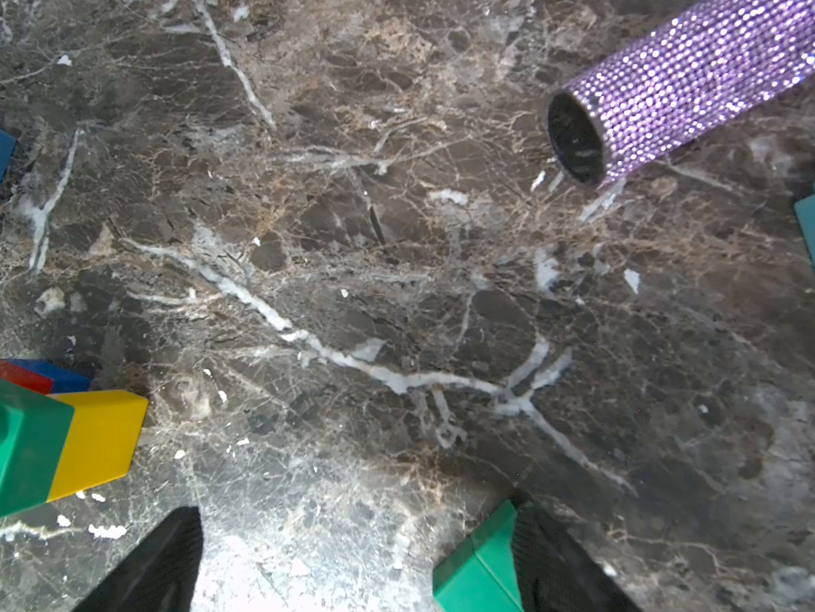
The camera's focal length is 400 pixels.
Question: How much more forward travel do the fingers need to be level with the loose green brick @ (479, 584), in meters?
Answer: 0.016 meters

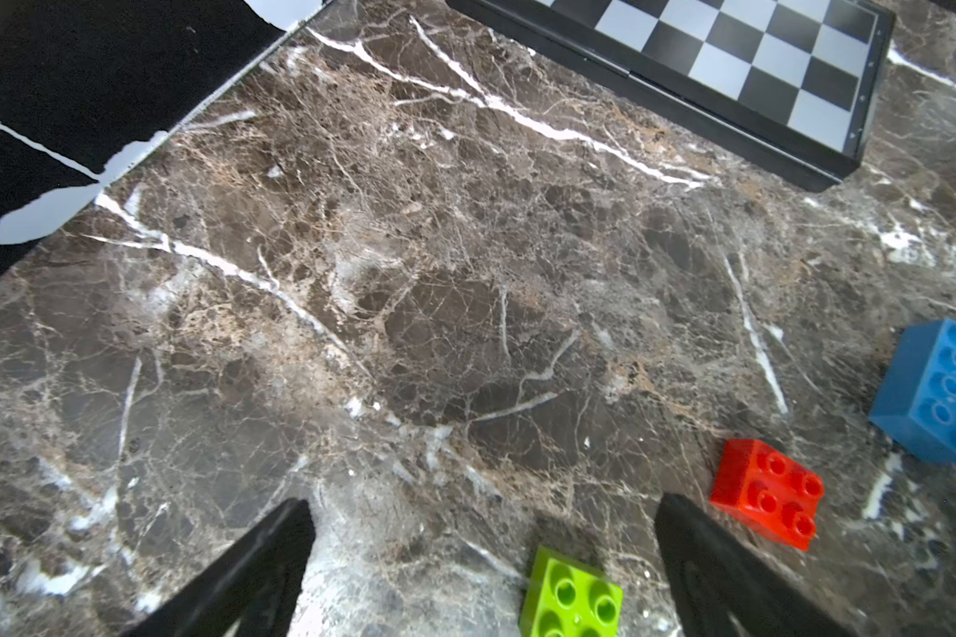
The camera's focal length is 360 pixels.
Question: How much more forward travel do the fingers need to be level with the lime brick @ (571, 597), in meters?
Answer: 0.013 meters

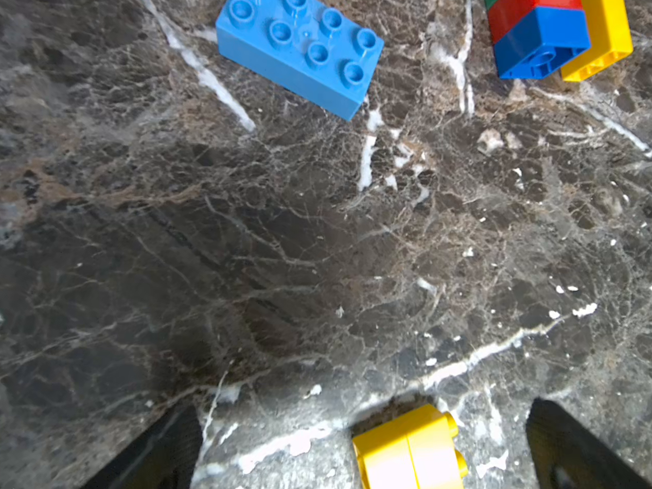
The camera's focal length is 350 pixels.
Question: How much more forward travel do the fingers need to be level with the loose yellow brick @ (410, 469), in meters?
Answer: 0.019 meters

